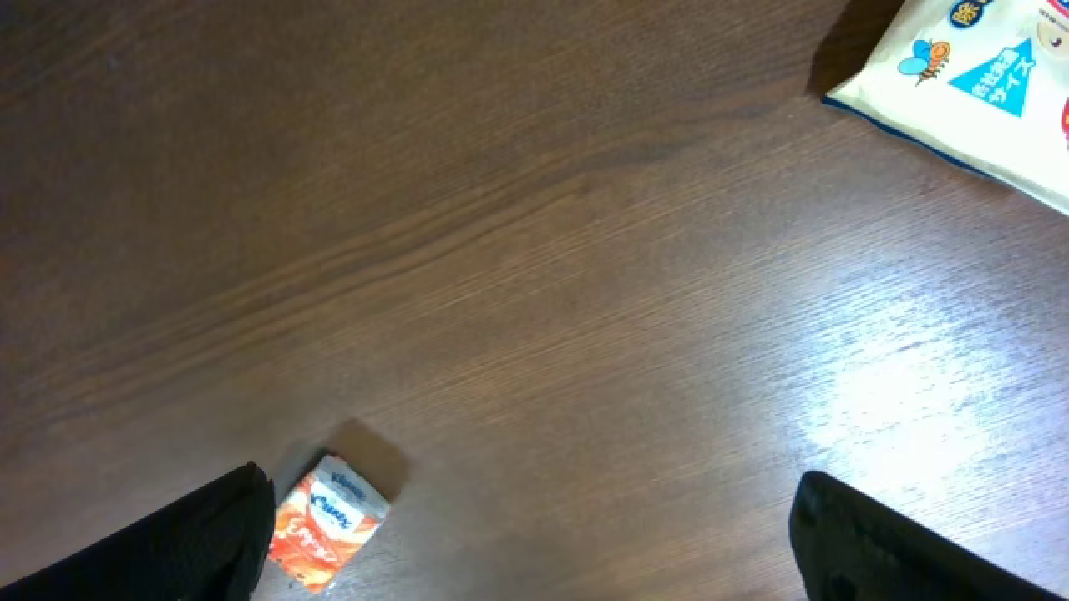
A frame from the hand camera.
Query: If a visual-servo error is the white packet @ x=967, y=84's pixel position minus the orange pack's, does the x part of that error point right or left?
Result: Right
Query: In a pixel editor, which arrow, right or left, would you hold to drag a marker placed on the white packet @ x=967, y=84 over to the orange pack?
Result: Left
